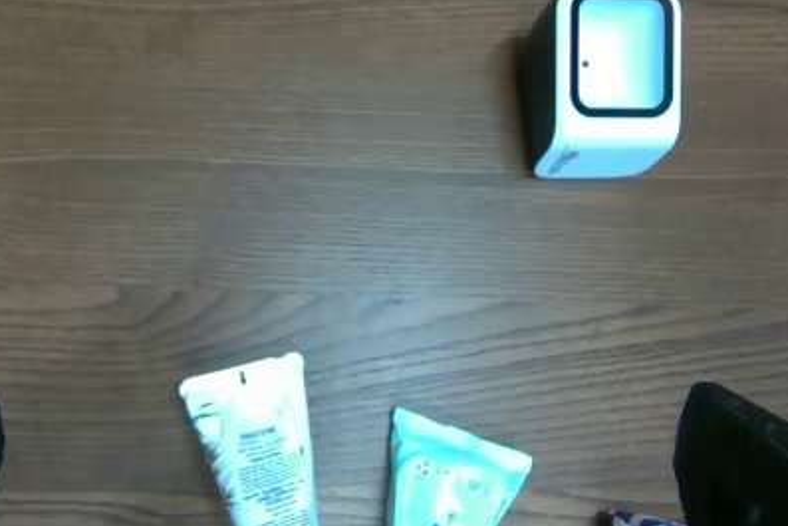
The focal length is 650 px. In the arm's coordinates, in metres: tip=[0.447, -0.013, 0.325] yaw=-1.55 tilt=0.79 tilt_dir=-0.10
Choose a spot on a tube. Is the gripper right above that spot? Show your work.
Tube: at (243, 399)
Where the gripper would land: (258, 410)
Gap right in the picture ≈ -0.010 m
Gap up in the picture ≈ 0.006 m
Picture right, in the arm's axes = (cos(yaw), sin(yaw)) = (cos(-1.55), sin(-1.55)) = (0.021, -1.000)
Picture up, in the arm's axes = (-sin(yaw), cos(yaw)) = (1.000, 0.021)
Move = gap right × picture right + gap up × picture up = -0.010 × (0.021, -1.000) + 0.006 × (1.000, 0.021) = (0.006, 0.010) m
Goal = tip + move = (0.447, -0.013) + (0.006, 0.010) = (0.453, -0.003) m
Length of the move = √(0.006² + 0.010²) = 0.012 m
Lined up (within 0.02 m)? 0.012 < 0.02, so yes
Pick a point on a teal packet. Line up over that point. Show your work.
Teal packet: at (459, 475)
Where the gripper would land: (258, 410)
Gap right in the picture ≈ 0.122 m
Gap up in the picture ≈ -0.036 m
Picture right, in the arm's axes = (cos(yaw), sin(yaw)) = (cos(-1.55), sin(-1.55)) = (0.021, -1.000)
Picture up, in the arm's axes = (-sin(yaw), cos(yaw)) = (1.000, 0.021)
Move = gap right × picture right + gap up × picture up = 0.122 × (0.021, -1.000) + (-0.036) × (1.000, 0.021) = (-0.033, -0.123) m
Goal = tip + move = (0.447, -0.013) + (-0.033, -0.123) = (0.414, -0.136) m
Length of the move = √((-0.033)² + (-0.123)²) = 0.127 m
Already lined up (within 0.02 m)? 0.127 ≥ 0.02, so no
